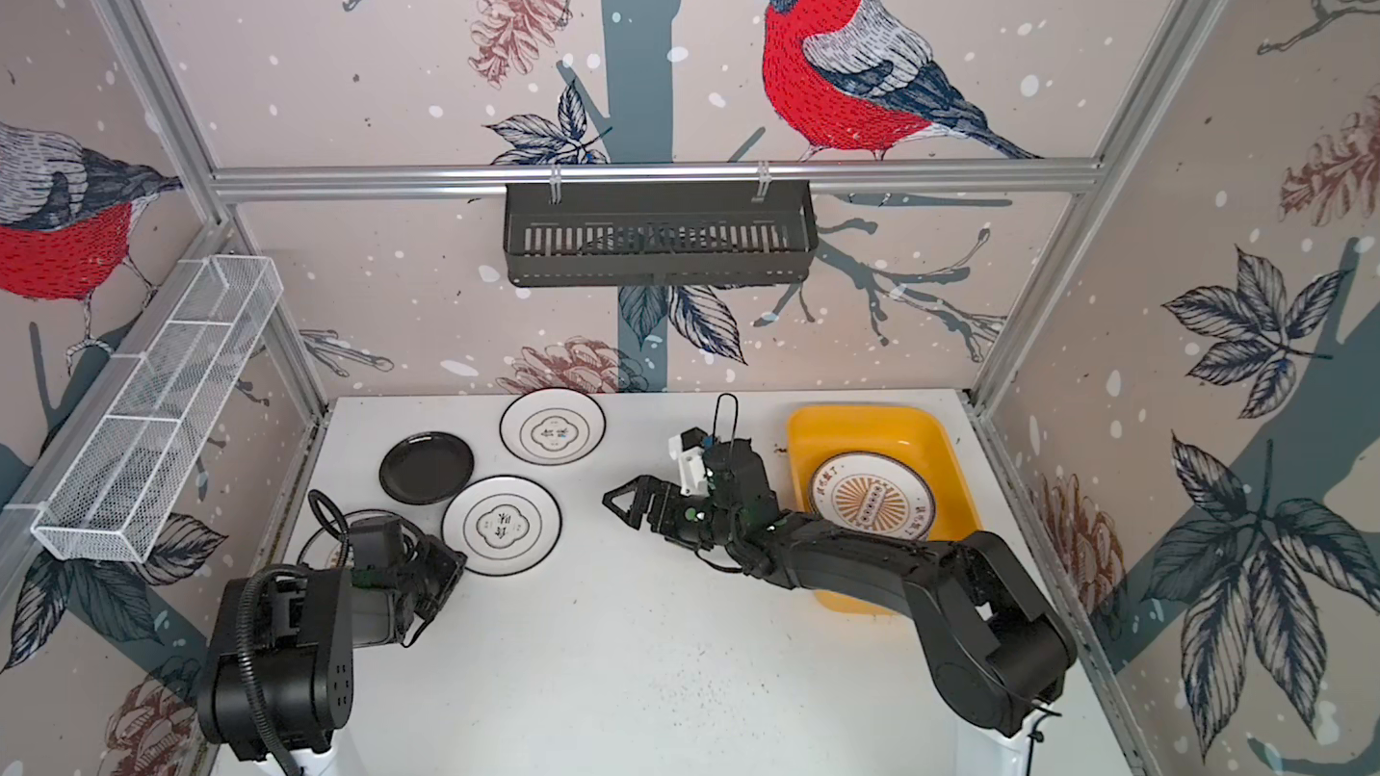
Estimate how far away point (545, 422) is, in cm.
119.2
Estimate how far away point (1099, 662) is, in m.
0.97
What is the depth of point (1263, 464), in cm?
70.9
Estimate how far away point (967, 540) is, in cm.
56.9
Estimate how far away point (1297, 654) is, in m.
0.68
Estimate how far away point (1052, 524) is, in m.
1.08
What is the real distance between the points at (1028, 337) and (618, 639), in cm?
81.9
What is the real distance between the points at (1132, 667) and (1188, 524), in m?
0.23
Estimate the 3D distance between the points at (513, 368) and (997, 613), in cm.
86.5
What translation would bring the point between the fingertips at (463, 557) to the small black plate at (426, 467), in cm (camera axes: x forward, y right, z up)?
11.3, -8.5, 13.0
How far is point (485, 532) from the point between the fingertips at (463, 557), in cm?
5.2
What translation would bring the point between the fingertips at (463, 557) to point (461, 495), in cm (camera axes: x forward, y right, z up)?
5.5, -1.5, 8.8
